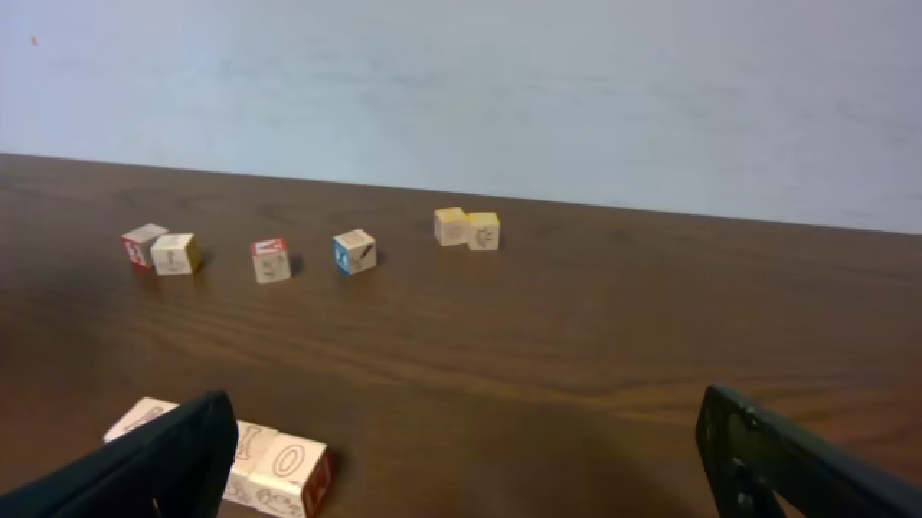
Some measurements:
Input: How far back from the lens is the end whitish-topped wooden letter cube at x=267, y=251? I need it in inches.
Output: 16.4 in
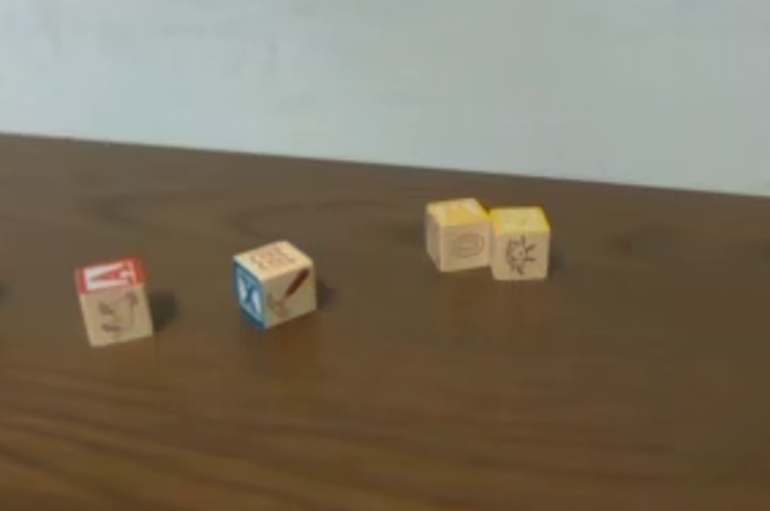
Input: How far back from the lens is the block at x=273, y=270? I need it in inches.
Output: 17.0 in
